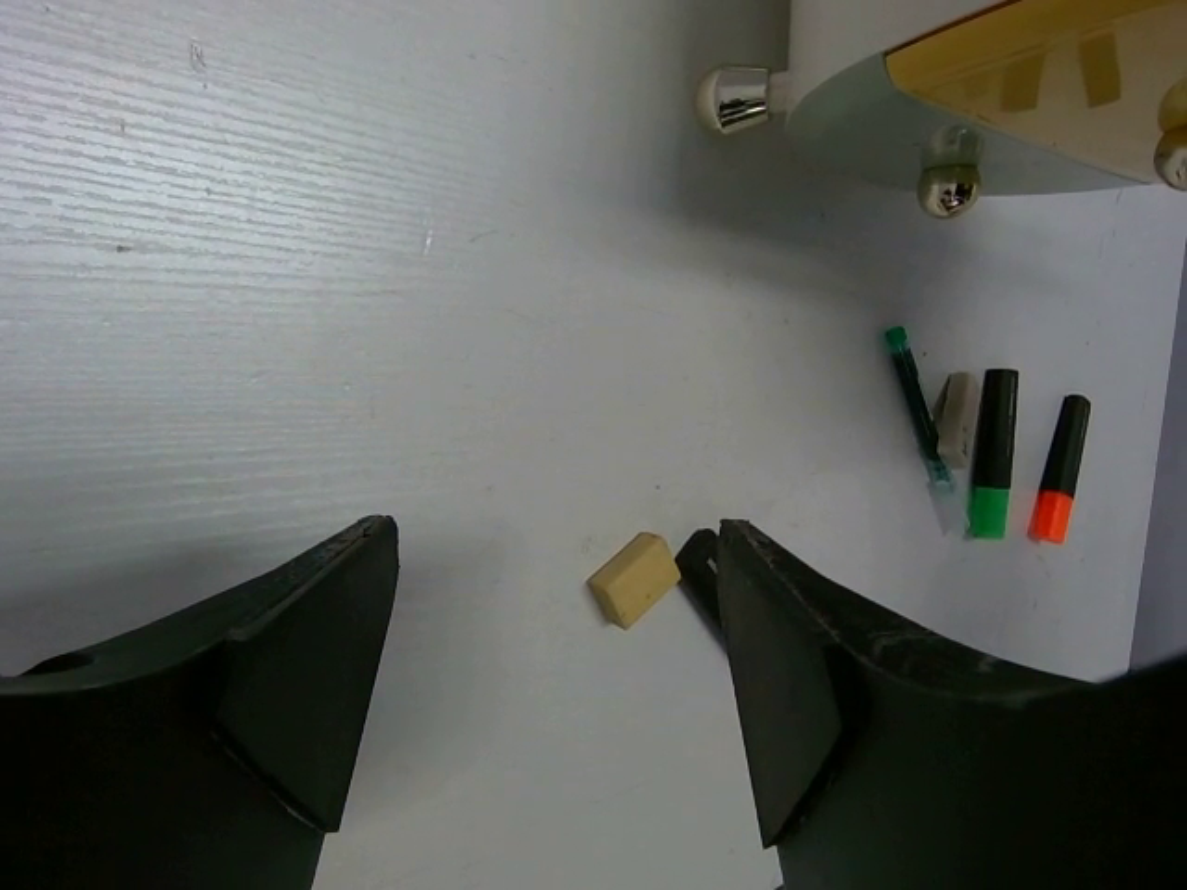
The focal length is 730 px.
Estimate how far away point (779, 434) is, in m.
0.333
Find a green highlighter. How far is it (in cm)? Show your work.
Pixel: (998, 394)
Endpoints: (987, 538), (999, 370)
Apparent size = sqrt((999 - 987)^2 + (538 - 370)^2) = 168 px
Physical size: about 10.3 cm
Depth = focal length * physical size / apparent size = 730 * 10.3 / 168 = 44.8 cm
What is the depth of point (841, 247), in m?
0.342
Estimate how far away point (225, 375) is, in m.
0.194
